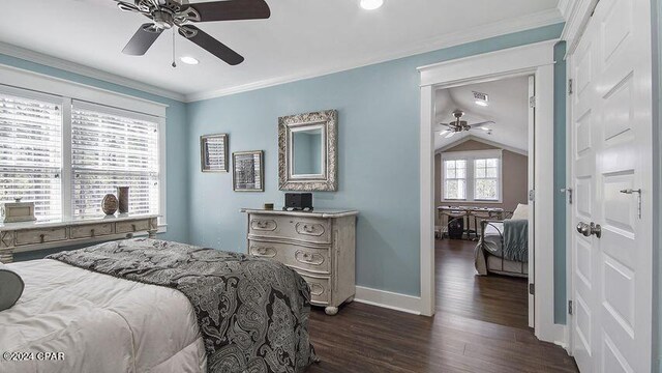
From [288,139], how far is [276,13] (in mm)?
1467

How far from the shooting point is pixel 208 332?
1260 millimetres

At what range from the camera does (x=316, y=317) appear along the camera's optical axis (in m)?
2.71

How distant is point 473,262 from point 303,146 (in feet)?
10.8

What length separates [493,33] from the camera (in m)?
2.48

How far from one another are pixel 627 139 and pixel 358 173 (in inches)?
83.4

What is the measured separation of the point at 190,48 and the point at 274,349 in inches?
108

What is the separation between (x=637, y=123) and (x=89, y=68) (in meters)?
4.56

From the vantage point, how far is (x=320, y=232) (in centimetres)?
276

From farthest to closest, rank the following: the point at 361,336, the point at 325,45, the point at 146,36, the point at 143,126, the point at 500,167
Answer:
the point at 500,167
the point at 143,126
the point at 325,45
the point at 361,336
the point at 146,36

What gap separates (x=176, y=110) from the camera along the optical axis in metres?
4.32

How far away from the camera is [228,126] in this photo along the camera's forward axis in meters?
4.06

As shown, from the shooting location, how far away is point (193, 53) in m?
2.97

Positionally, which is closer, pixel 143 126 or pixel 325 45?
pixel 325 45

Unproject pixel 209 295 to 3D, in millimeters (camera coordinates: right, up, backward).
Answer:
(-531, -477, -1308)

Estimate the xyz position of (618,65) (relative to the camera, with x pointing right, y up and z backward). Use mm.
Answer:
(1226, 515, -1278)

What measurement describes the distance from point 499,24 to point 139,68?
12.0 feet

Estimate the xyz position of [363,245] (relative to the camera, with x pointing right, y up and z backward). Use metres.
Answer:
(0.34, -0.60, -3.09)

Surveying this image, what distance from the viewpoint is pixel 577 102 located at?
77.9 inches

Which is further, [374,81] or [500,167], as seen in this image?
[500,167]

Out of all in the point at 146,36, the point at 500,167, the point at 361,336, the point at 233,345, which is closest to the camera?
the point at 233,345

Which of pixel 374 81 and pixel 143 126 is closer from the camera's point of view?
pixel 374 81

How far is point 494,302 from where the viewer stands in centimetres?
307
